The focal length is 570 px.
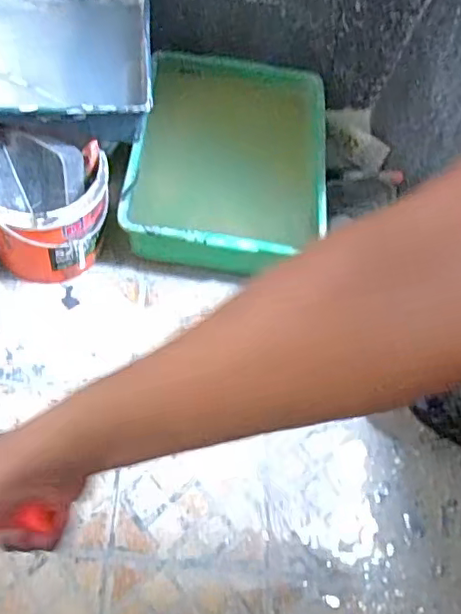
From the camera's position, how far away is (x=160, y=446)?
0.340 metres

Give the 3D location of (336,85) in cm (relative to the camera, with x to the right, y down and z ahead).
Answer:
(19.5, -42.8, 108.7)

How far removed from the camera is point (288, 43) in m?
1.002

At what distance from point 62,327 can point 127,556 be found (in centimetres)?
33.2

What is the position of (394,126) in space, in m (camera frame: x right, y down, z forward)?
(0.287, -0.331, 1.047)

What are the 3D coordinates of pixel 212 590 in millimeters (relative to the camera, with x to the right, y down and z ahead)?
(-29, 342, 738)

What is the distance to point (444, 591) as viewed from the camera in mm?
793

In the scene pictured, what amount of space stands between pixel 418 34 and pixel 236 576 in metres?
0.899

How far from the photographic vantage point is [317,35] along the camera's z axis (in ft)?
3.255

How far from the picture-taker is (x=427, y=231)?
271mm

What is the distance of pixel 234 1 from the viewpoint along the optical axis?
937mm

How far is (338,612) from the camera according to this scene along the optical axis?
759mm

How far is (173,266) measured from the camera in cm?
93.3

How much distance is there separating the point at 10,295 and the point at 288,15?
66.8cm

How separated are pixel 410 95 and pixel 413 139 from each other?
0.315 ft

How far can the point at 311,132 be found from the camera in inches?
41.54
